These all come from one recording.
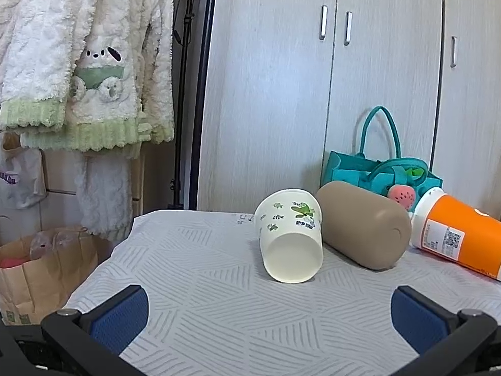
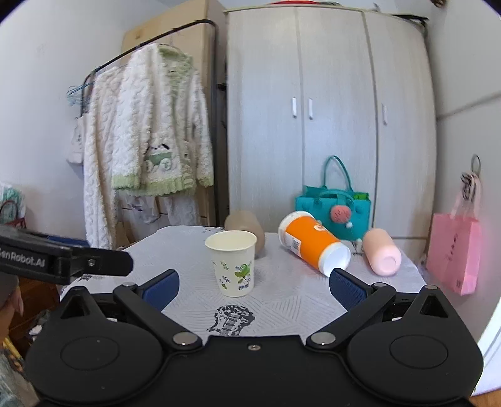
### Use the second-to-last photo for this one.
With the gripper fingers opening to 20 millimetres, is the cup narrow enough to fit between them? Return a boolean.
false

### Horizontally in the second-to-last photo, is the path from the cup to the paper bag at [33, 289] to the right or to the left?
left

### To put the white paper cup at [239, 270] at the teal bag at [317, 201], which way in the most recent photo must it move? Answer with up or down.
up

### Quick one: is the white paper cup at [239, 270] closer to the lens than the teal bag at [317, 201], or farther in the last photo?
closer

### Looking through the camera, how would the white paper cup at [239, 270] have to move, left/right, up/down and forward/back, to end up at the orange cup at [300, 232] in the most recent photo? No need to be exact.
103 millimetres to the right / 43 millimetres up / 115 millimetres forward

